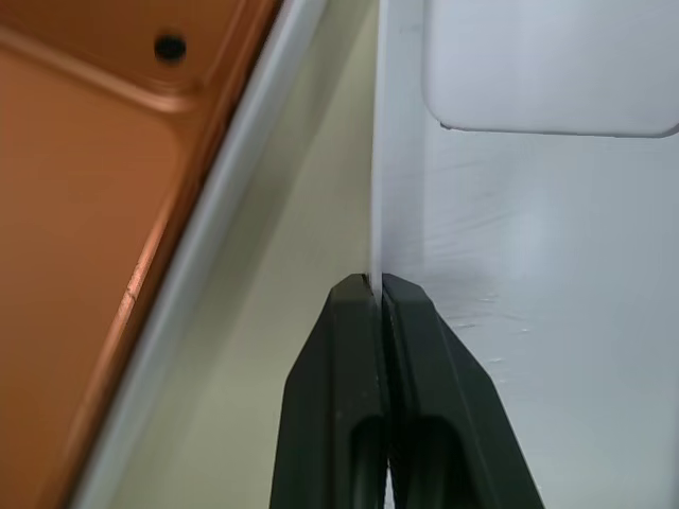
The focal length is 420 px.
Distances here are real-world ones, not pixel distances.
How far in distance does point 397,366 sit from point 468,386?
0.037 ft

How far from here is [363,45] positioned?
113mm

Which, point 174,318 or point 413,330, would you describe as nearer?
point 413,330

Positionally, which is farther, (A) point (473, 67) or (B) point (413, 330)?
(A) point (473, 67)

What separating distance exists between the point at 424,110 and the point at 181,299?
0.252 feet

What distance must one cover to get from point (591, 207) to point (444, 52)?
5.4cm

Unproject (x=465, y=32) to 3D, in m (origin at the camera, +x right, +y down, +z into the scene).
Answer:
(0.032, -0.055, 0.103)

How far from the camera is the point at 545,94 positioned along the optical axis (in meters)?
0.10

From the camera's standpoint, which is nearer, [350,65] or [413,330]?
[413,330]

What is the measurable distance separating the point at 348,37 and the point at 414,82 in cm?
2.5

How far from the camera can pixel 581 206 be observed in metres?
0.11

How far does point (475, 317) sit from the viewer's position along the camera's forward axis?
10.6cm

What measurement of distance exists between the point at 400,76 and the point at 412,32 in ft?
0.04

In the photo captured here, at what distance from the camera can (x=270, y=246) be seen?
4.53 inches

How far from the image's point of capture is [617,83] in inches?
4.15

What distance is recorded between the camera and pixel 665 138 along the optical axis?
0.11 metres

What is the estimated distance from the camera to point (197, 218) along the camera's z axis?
10.1cm

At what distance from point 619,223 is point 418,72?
0.06m

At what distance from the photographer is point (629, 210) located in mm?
107

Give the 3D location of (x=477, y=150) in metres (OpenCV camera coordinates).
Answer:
(0.036, -0.026, 0.104)

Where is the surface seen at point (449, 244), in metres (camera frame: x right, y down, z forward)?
(0.029, -0.002, 0.105)
